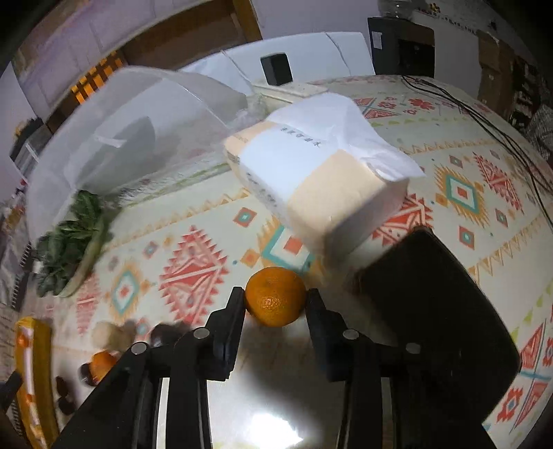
Has pixel <383, 310> got more than 2.4 inches of space between it and the camera? Return JSON.
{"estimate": true}
How far away from the viewer does the tangerine near <275, 296> sit, in inches? Return JSON.
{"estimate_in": 4.2}
How far back from the lens is pixel <232, 375>, in inches? Return JSON.
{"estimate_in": 4.8}
I'd like the distance from the camera to the patterned tablecloth near <194, 269>. (in inches) Return JSON.
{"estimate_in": 7.0}
From the camera's point of view, is the soft tissue pack near <321, 173> more than 6 inches away? Return JSON.
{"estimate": false}
dist the tangerine near <275, 296> to pixel <368, 335>, in inches? Return JSON.
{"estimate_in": 2.7}
